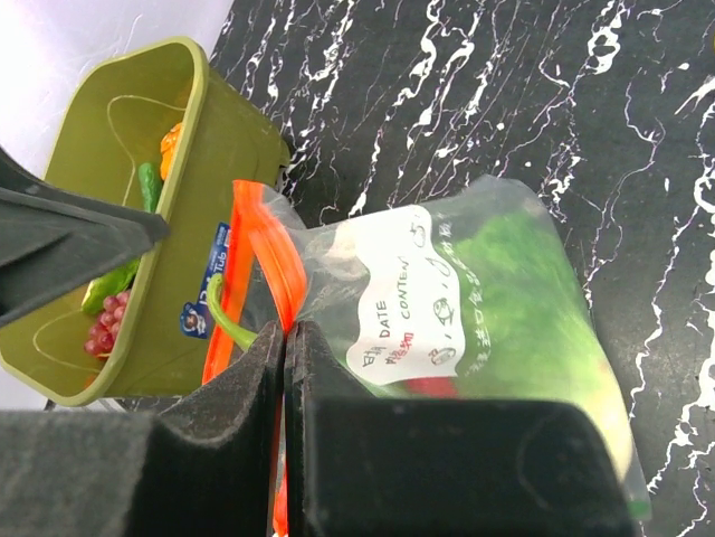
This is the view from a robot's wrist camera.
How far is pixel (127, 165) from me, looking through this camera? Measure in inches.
Close to 25.6in.
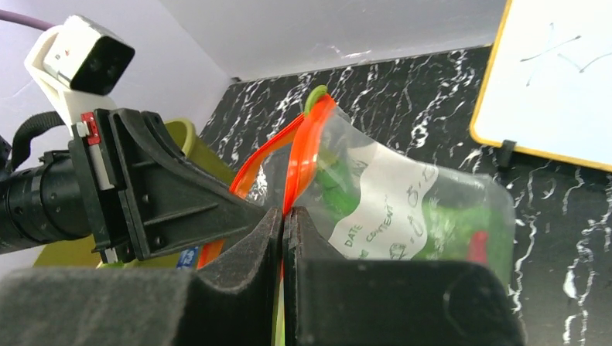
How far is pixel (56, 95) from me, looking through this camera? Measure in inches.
Close to 8.2in.
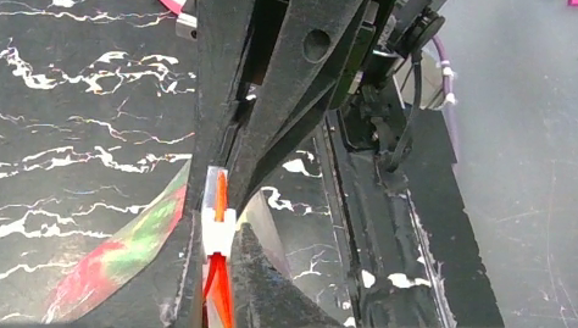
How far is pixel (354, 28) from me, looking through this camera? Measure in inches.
Close to 6.3in.
